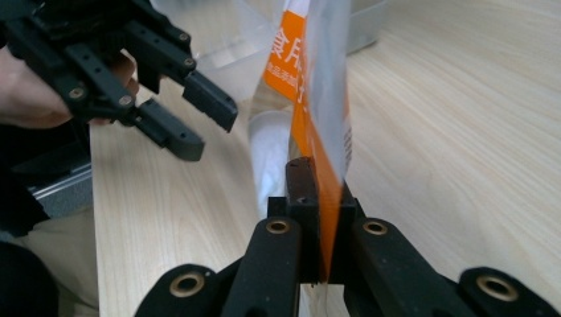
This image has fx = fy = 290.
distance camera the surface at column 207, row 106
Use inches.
7.4
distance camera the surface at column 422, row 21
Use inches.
14.2
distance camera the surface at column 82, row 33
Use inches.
6.6
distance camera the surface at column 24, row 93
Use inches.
7.1
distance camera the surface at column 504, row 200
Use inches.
7.8
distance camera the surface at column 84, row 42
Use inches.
6.6
